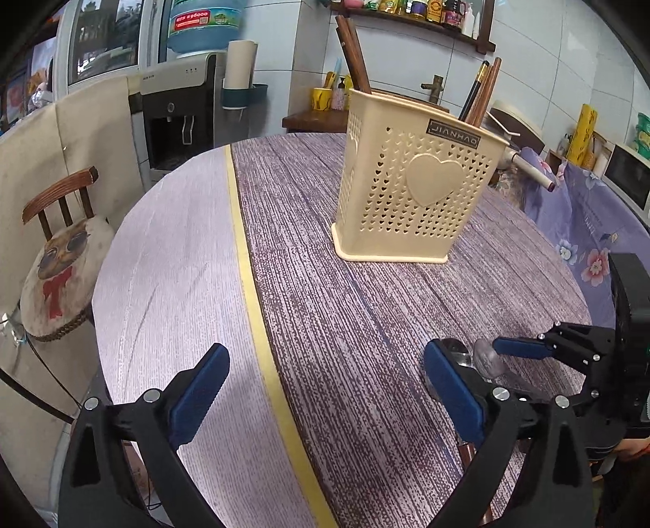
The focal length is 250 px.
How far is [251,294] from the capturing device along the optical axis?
0.198m

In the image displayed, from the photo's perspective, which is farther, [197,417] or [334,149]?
[334,149]

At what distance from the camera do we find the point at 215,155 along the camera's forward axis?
1.303ft

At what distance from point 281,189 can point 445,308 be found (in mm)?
255

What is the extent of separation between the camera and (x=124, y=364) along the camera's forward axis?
0.433 feet

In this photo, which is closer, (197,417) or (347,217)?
(197,417)

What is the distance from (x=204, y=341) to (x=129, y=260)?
0.139 m

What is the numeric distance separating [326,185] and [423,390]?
0.977 ft

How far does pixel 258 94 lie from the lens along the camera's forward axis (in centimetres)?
64.0

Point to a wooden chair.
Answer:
(61, 252)

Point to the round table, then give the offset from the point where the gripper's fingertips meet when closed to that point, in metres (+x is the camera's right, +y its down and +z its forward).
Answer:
[325,325], offset (0.000, 0.005, 0.056)

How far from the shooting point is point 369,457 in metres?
0.121

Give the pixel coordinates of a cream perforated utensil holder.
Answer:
[414,191]

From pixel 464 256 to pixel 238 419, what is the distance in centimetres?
29.4

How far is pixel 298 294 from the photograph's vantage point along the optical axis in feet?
0.673

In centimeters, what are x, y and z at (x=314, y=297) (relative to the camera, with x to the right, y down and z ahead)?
(-0.9, 2.0, 20.5)

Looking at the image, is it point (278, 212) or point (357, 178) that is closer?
point (357, 178)

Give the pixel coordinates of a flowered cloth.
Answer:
(577,228)

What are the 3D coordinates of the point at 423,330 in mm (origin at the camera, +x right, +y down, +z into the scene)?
(82, 48, 194)

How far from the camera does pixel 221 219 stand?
0.866 feet

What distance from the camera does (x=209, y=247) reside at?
9.12 inches

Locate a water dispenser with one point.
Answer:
(179,106)

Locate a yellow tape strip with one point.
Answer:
(252, 284)
